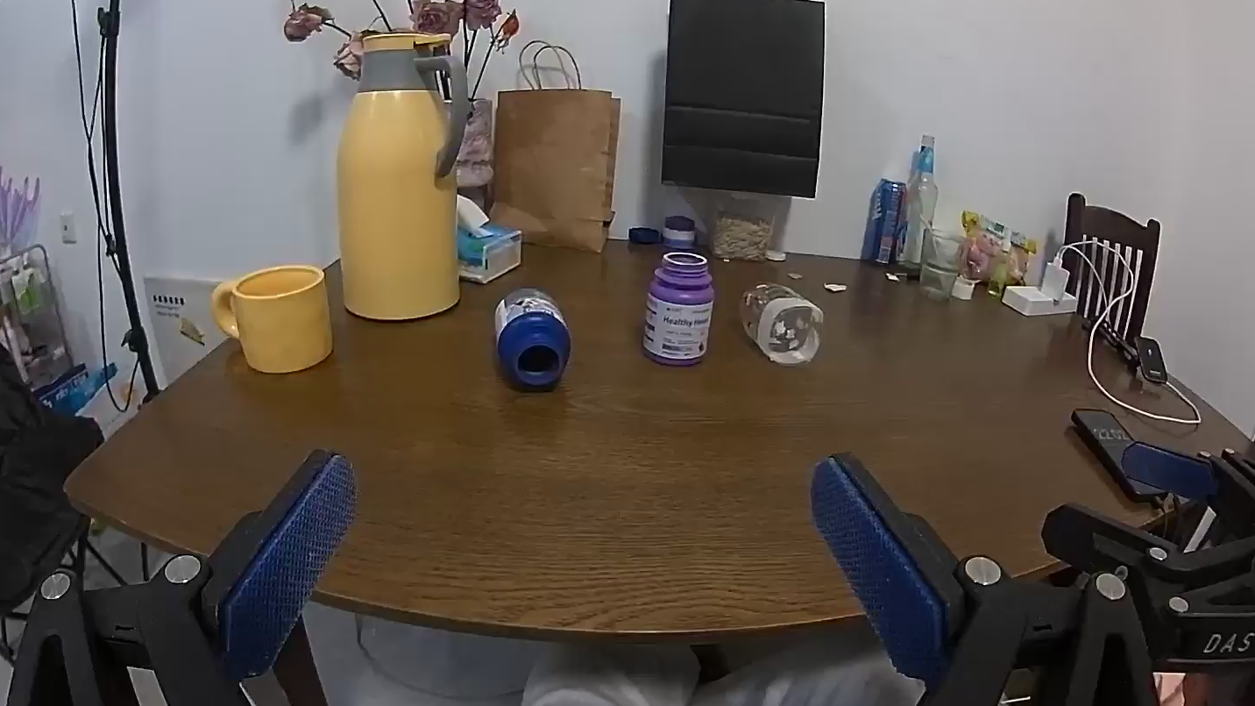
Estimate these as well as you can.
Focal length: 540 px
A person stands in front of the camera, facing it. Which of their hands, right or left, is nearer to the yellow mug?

right

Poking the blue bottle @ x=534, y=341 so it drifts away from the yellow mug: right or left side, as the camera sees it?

left

